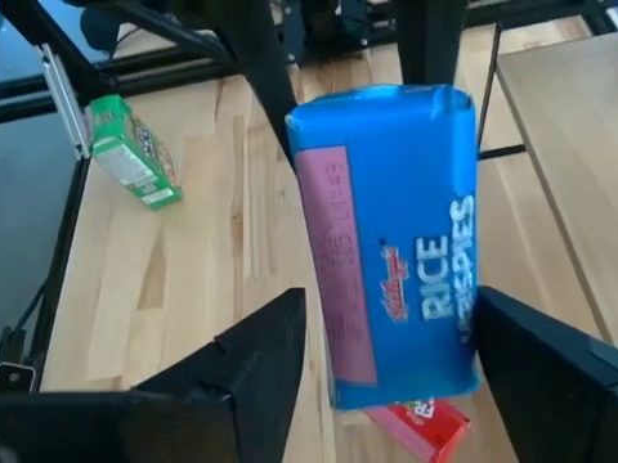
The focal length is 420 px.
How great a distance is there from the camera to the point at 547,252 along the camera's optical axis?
1.352 ft

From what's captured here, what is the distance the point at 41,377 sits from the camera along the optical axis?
0.486 m

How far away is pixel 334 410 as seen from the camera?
39.7cm

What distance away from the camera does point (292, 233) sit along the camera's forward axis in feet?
1.630

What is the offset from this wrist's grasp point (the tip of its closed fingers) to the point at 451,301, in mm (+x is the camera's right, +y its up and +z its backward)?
(9, 3, 18)

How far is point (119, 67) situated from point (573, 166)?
66.8 cm

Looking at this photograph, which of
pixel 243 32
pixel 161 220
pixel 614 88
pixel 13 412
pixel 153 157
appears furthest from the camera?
pixel 161 220

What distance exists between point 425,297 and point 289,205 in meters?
0.433

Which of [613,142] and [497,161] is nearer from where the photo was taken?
[613,142]

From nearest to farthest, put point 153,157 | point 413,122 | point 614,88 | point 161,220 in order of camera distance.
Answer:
point 413,122, point 614,88, point 153,157, point 161,220

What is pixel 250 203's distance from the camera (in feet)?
1.743

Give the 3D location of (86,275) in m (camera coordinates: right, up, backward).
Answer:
(-0.268, -0.054, -0.538)

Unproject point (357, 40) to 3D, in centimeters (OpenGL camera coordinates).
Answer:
(7.0, 27.5, -59.6)

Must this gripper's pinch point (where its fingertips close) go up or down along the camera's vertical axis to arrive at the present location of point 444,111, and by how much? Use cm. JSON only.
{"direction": "up", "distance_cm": 4.2}

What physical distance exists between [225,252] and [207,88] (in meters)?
0.286

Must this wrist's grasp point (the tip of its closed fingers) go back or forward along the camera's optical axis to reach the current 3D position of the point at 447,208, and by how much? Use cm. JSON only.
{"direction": "back", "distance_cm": 2.4}

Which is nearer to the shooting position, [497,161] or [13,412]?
[13,412]

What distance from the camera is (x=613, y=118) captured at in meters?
0.302

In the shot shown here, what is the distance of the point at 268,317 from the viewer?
0.288ft

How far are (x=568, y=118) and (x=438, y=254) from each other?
11.98 inches

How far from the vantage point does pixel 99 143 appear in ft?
1.497

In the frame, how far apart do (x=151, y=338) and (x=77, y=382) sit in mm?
87

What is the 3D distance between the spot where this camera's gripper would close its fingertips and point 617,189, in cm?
26.5

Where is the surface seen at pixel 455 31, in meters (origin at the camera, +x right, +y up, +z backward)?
(0.042, 0.058, -0.115)

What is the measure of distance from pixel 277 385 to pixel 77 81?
702 millimetres

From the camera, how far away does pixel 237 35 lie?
0.115 m

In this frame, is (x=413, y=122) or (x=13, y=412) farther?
(x=413, y=122)
